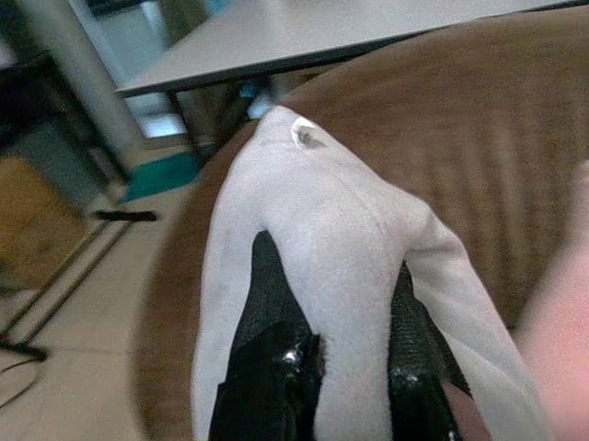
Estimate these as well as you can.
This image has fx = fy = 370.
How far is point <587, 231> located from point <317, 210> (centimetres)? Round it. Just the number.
28

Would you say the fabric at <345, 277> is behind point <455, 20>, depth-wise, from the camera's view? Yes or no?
no

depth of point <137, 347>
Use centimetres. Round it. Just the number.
36

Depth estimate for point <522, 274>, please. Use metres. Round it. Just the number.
0.39

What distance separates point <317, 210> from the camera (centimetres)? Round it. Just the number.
7

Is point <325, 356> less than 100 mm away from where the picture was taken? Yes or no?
yes

